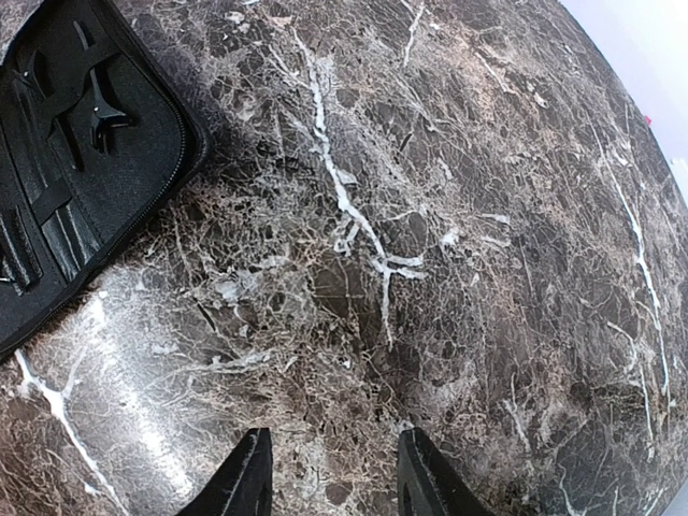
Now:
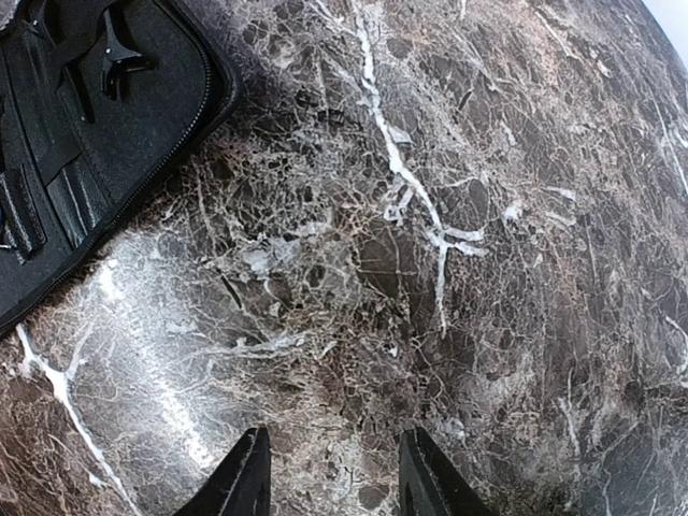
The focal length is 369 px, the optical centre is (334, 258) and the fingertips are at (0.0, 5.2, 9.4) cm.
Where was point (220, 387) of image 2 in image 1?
[200, 399]
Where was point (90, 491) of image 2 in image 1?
[86, 500]
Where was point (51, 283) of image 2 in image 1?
[48, 312]
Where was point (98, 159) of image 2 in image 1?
[88, 204]
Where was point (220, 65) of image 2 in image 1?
[193, 125]
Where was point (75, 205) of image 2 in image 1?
[68, 244]
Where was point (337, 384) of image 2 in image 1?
[299, 393]
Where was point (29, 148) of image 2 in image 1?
[23, 191]
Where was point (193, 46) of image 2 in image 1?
[168, 107]
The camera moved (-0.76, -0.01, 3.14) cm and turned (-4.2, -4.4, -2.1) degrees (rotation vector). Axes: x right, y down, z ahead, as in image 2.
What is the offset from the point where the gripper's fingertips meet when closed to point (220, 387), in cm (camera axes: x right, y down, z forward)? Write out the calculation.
In image 1: (200, 399)
Lens distortion: too large to triangulate
Depth by eye: about 16.3 cm
Right of the camera: about -5.4 cm
Down from the camera: about 6.1 cm
From the fingertips = (right, down, depth) - fingertips = (-5.4, 6.1, 16.3) - (0.0, 5.2, 9.4) = (-5.4, 0.9, 6.9) cm
Is that point where the fingertips would close? no
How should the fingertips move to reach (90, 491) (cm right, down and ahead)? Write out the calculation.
In image 1: (86, 500)
Lens distortion: too large to triangulate
Depth by eye: about 14.8 cm
Right of the camera: about -13.8 cm
Down from the camera: about 13.2 cm
From the fingertips = (right, down, depth) - fingertips = (-13.8, 13.2, 14.8) - (0.0, 5.2, 9.4) = (-13.8, 8.0, 5.4) cm
Is that point where the fingertips would close? no
